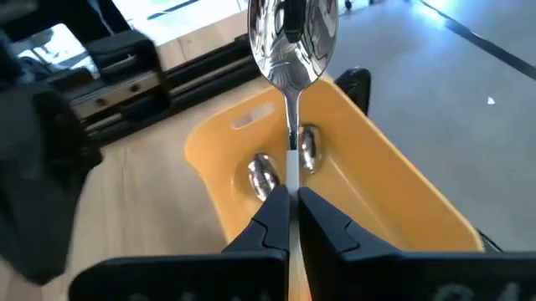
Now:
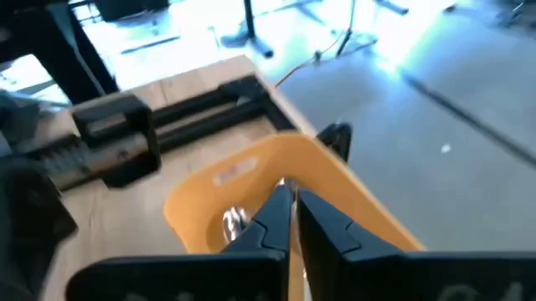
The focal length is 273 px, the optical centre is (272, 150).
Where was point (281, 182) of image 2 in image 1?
[299, 131]
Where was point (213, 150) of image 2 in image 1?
[232, 103]
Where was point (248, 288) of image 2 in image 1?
on the gripper
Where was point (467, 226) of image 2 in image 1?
[510, 182]
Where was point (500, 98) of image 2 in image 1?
out of view
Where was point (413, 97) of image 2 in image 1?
[456, 45]
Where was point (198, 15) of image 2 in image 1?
out of view
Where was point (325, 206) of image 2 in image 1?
on the gripper
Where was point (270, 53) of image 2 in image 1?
hidden
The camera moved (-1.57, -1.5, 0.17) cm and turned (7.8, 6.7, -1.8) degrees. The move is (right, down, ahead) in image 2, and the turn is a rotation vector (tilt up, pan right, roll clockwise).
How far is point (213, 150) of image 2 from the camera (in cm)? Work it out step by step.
Same point in image 1: (232, 103)
Lens distortion: small
With the camera's turn undone = (232, 103) rotated by (-7.8, -6.7, 1.8) degrees = (200, 138)
Parallax in x = 200 - 213 = -13 px
Pixels from centre = 200 - 272 = -72 px
Depth = (focal length × move right - pixels from centre × move ahead) / parallax = (273 × (-1.57) - (-72) × 0.17) / (-13) = (-428.61 - (-12.24)) / (-13) = -416.37 / (-13) = 32.0 cm
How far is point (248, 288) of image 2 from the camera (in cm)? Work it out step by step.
Same point in image 1: it moves with the camera, so can't triangulate
Depth ≈ 3.5 cm
